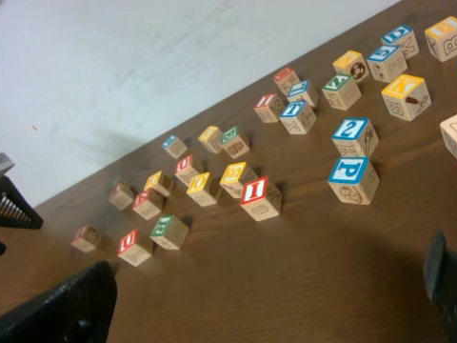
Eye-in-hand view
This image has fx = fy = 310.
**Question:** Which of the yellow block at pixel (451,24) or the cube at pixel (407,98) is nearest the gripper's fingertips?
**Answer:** cube

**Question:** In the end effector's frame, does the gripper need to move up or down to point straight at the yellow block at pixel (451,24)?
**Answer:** up

